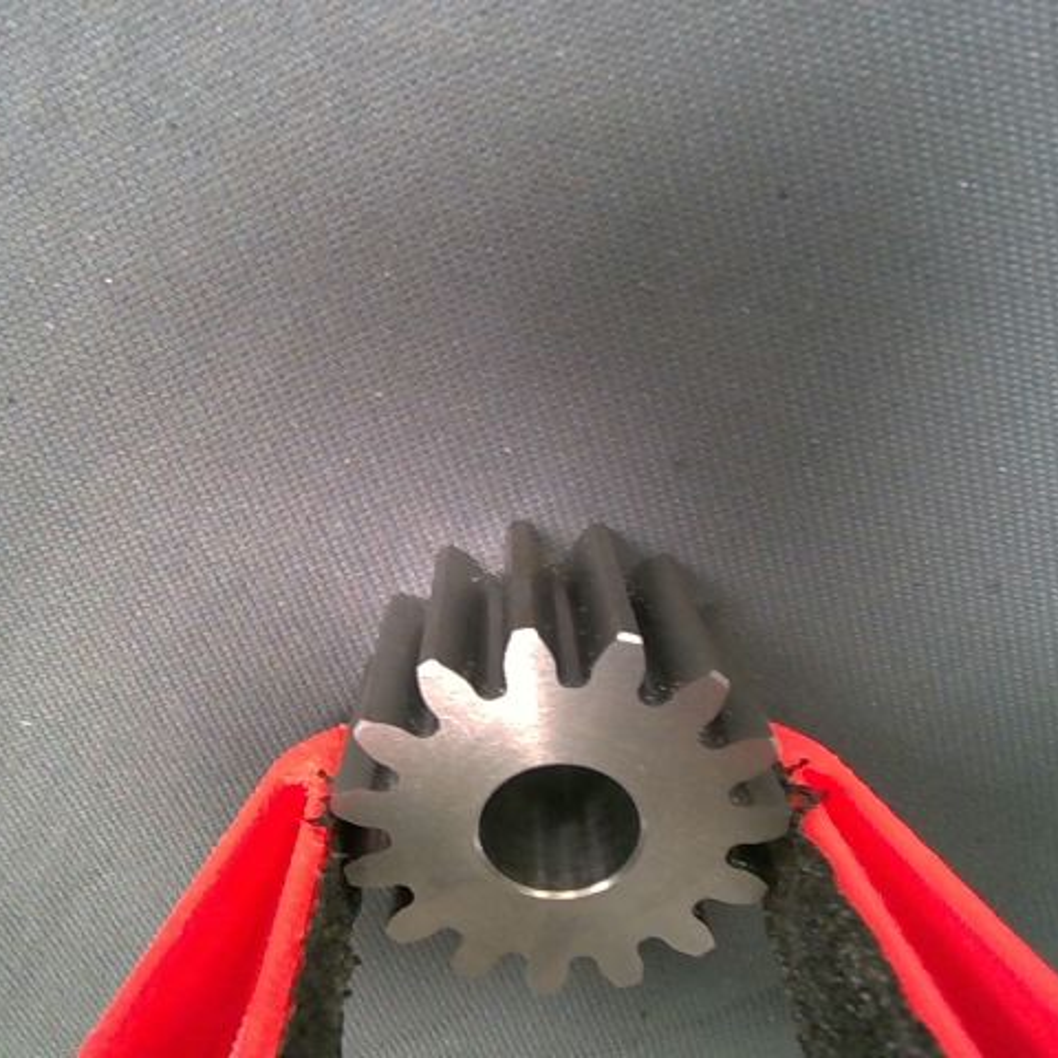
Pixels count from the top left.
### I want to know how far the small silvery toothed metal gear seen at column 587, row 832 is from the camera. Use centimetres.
8.4 cm.

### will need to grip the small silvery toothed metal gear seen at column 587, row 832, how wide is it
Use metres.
0.040 m.

